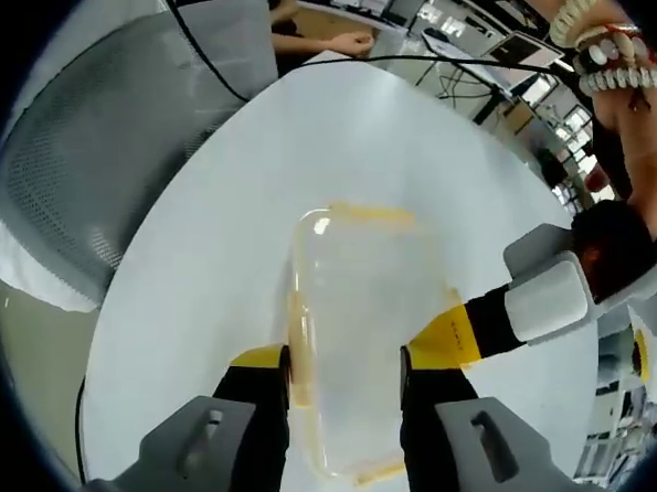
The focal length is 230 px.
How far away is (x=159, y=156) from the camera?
0.676ft

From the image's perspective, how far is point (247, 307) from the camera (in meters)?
0.176

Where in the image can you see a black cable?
(311,61)

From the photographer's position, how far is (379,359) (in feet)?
0.603

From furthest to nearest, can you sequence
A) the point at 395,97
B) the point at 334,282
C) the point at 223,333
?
the point at 395,97
the point at 334,282
the point at 223,333

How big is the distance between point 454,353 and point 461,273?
0.629ft

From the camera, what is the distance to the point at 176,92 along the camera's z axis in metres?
0.187

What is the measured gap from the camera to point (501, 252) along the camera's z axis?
0.293 m

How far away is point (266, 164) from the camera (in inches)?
9.53

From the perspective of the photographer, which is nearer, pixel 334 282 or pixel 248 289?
pixel 248 289

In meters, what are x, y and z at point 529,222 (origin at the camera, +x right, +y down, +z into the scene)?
(0.442, -0.054, 0.374)

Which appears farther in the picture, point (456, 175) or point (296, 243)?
point (456, 175)

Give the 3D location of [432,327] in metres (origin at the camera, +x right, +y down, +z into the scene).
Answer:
(0.052, 0.041, 0.105)

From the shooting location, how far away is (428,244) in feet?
0.831

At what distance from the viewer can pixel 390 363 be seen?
184 millimetres

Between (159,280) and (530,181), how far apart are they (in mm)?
868

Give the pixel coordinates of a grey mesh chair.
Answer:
(113, 132)

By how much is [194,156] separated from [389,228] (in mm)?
237

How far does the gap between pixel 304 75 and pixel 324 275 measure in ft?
1.287

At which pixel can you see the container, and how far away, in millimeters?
[366, 342], 188 millimeters
